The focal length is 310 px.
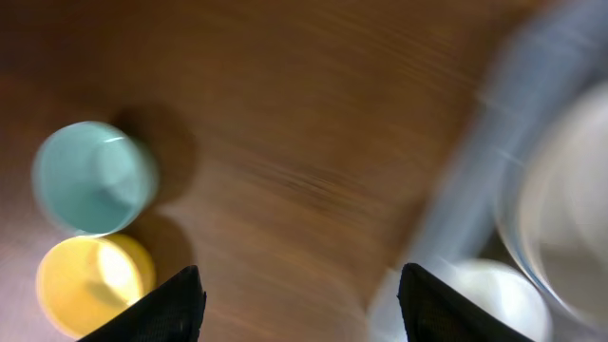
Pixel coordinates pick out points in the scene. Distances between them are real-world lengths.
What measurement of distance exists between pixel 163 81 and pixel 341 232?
26.5 centimetres

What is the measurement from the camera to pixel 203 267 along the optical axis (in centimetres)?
36.9

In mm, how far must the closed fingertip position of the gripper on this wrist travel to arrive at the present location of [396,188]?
264

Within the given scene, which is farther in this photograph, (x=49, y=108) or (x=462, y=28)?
(x=49, y=108)

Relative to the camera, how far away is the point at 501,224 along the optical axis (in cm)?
33.0

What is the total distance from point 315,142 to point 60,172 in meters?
0.29

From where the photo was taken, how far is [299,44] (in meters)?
0.33

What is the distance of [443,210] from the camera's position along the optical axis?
335mm

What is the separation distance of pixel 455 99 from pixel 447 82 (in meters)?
0.02

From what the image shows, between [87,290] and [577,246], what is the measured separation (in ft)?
1.81

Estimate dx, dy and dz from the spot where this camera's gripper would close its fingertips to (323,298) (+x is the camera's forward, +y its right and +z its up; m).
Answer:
(0.264, 0.023, -0.114)

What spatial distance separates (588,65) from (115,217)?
1.740 feet

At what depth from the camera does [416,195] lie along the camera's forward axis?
337mm

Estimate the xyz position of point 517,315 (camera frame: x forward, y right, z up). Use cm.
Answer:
(32.3, 22.6, -15.3)

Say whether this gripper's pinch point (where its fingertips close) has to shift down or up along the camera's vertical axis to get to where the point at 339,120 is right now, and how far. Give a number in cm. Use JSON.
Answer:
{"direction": "up", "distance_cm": 9.0}

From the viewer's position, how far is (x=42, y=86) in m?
0.36

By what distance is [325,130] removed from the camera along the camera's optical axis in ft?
1.11

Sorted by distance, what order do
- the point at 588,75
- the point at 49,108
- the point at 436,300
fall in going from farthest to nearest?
the point at 49,108, the point at 588,75, the point at 436,300

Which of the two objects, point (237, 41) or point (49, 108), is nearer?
point (237, 41)

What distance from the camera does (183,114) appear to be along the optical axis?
35.1 centimetres

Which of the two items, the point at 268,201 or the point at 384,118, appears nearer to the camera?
the point at 384,118

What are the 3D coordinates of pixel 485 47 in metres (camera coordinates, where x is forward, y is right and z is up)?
(0.314, 0.187, 0.127)

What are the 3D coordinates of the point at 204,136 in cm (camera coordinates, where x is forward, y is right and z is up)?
(35.2, -11.4, 4.1)

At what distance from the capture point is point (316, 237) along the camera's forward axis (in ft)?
1.16

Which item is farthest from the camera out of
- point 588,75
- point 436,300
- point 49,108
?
point 49,108

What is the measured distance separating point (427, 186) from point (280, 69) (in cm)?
20.5

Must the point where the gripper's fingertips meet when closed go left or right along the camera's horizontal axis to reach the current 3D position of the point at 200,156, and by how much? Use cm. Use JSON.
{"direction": "left", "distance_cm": 11.8}
